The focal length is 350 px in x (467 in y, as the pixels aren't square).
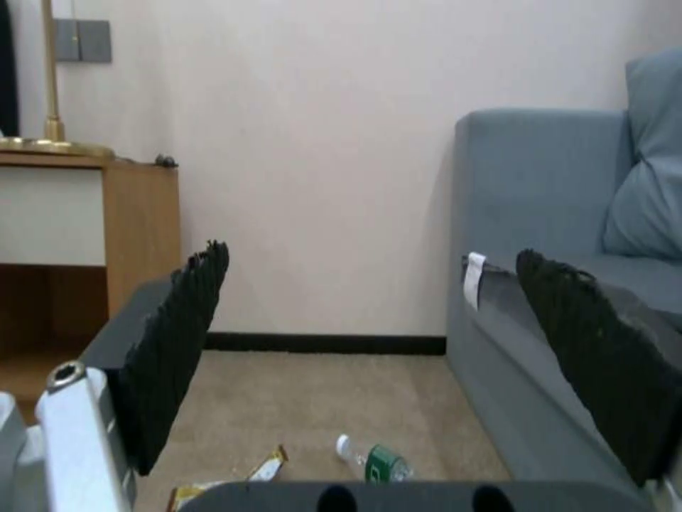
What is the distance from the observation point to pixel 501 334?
2.226 ft

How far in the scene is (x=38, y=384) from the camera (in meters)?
0.772

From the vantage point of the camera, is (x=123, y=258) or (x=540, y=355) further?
(x=123, y=258)

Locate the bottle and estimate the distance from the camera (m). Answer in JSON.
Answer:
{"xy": [376, 461], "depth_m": 0.614}

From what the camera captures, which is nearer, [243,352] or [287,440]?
[287,440]

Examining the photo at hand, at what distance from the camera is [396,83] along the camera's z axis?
108.5 centimetres

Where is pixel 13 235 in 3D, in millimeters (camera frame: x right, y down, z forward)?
(-662, -34, 696)

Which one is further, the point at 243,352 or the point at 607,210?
the point at 243,352

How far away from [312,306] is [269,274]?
0.532 feet

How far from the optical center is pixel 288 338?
1.147 metres

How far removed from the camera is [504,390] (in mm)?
682

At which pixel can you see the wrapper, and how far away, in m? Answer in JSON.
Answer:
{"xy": [268, 468], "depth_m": 0.619}

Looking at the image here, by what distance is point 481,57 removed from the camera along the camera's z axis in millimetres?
1078

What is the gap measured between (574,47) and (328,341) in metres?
1.051

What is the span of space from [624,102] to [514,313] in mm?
881

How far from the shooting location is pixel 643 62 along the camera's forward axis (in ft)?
3.058

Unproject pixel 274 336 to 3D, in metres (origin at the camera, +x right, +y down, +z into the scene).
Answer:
(-0.222, 0.194, 1.149)

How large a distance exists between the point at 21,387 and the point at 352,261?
0.859m

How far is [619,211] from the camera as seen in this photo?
2.925 feet
